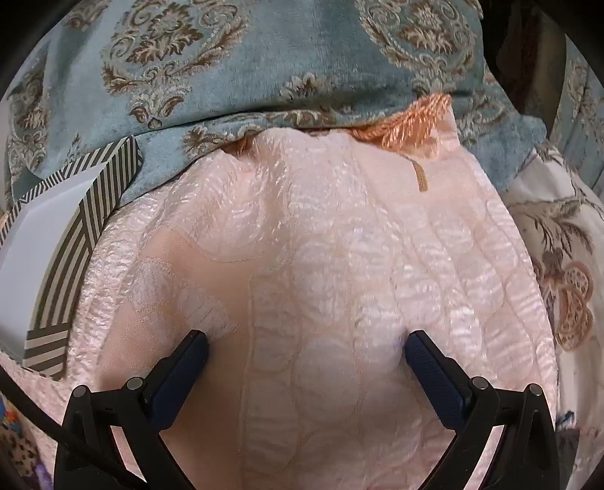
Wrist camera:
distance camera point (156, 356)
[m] From the lens, point (156, 356) is about 0.094 m away.
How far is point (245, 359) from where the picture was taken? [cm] The z-distance from the camera to point (245, 359) is 10.5 cm.
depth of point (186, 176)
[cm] From the lens, point (186, 176) is about 16.7 cm away.
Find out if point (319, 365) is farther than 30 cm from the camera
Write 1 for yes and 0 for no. 0
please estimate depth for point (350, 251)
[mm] Measured from the camera, point (350, 251) is 124 mm away.
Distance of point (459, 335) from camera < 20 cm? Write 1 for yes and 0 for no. 1
